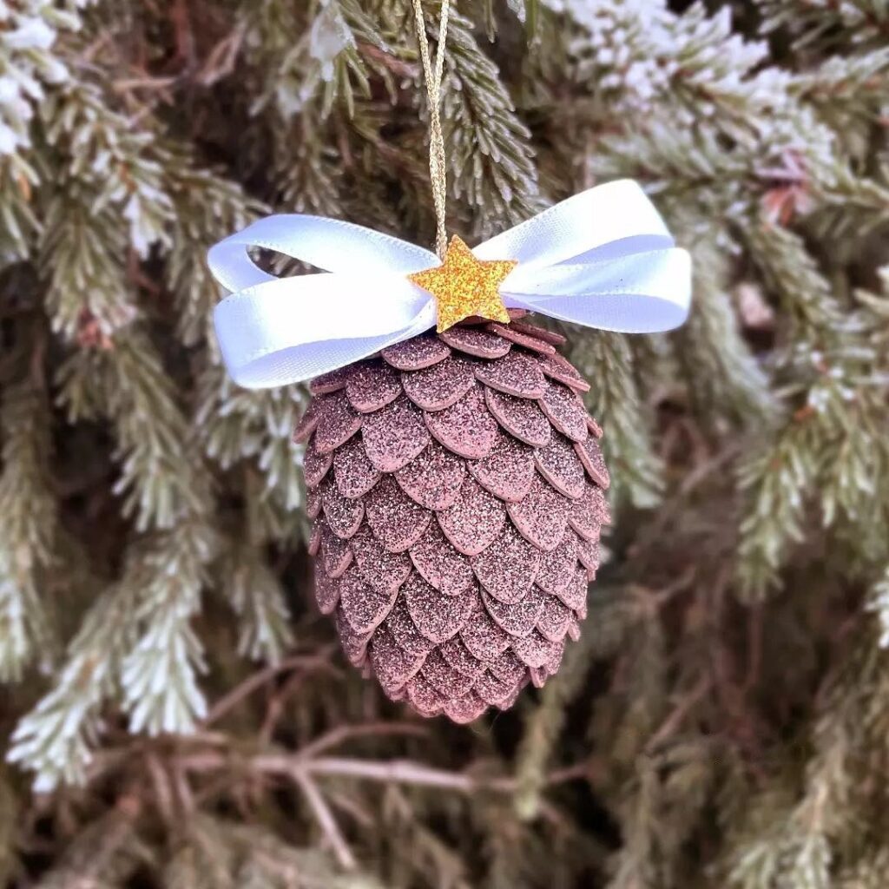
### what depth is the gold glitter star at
Roughly 0.298 metres.

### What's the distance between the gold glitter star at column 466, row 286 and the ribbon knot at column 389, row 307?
Roughly 0.019 metres.

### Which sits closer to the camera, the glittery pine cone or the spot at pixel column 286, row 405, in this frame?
The glittery pine cone.

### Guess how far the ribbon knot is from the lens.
Roughly 0.303 metres.

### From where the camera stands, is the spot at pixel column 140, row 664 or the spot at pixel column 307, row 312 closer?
The spot at pixel column 307, row 312.

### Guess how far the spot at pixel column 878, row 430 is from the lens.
Roughly 0.401 metres.

